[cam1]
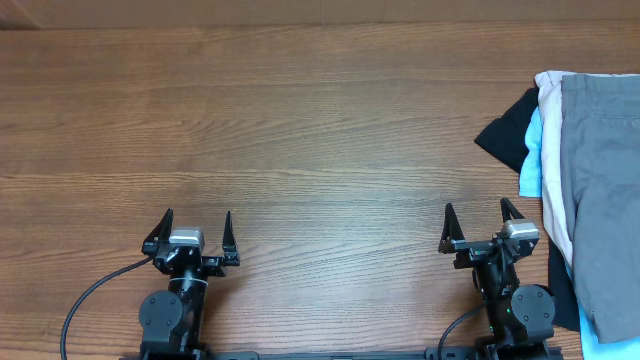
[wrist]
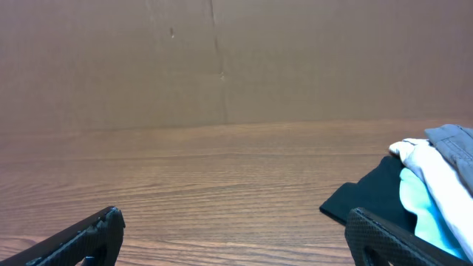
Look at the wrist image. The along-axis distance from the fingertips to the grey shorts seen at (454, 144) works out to 216 mm.
